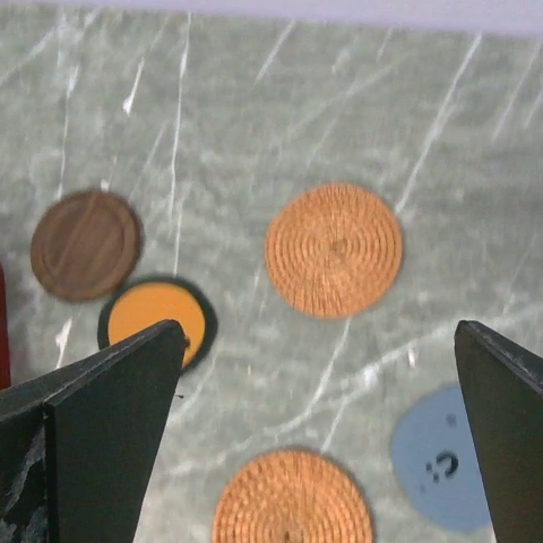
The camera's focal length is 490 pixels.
the blue coaster near (432, 446) left or right of hand = right
the woven coaster near (293, 502) horizontal side vs hand = left
the dark brown coaster near (86, 240) lateral side = left
the dark brown coaster near (86, 240) camera depth = 38 centimeters
fingertip plane to the blue coaster near (432, 446) = 4 centimeters
the woven coaster near (293, 502) depth estimate = 32 centimeters
